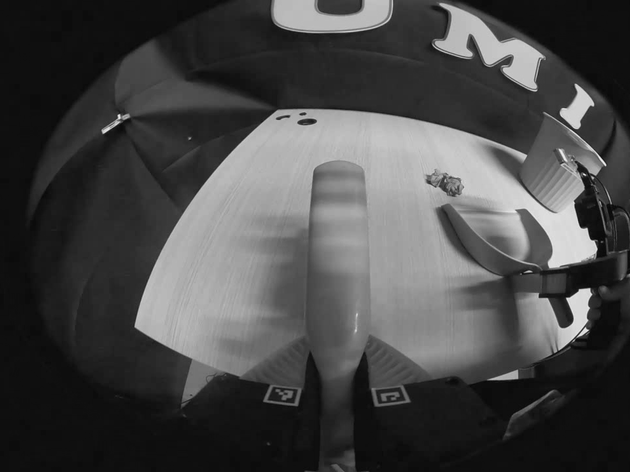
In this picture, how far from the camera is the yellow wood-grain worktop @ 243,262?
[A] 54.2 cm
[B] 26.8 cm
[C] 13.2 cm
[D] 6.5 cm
B
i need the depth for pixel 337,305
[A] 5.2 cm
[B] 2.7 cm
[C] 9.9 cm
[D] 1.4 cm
C
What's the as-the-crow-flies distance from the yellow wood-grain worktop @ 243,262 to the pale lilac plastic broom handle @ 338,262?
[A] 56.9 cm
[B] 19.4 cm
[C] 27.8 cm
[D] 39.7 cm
B
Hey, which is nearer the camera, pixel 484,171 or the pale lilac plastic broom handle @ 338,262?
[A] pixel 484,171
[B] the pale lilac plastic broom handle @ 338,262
B
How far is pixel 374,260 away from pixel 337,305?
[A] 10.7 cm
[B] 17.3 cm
B
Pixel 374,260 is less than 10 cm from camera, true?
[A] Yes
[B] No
B
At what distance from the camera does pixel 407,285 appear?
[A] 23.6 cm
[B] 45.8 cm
A
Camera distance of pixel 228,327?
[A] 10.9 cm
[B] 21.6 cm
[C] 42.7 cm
B
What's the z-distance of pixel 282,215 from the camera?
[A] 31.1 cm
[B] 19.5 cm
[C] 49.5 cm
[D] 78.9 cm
A
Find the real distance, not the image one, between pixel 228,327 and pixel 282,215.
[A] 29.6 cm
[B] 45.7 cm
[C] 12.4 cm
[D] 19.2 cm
D
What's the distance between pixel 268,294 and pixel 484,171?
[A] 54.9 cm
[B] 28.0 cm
A
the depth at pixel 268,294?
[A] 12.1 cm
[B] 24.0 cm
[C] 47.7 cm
B
